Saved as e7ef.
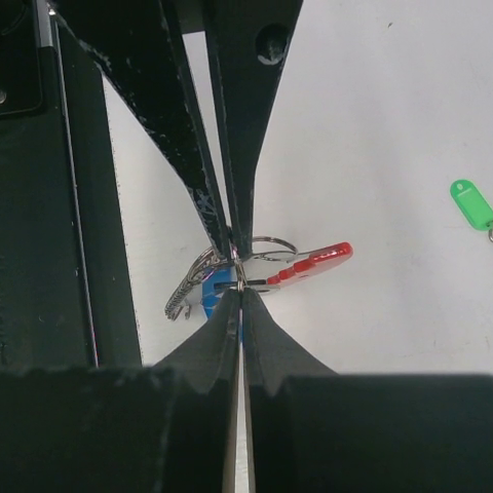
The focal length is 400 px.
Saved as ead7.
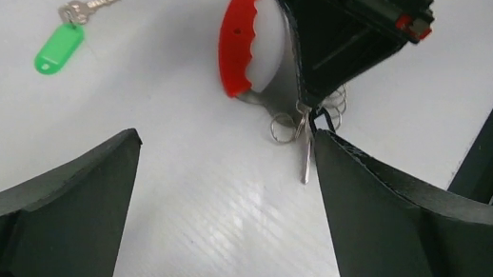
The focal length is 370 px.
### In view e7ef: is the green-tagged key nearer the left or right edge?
right

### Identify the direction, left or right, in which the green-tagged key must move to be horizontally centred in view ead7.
right

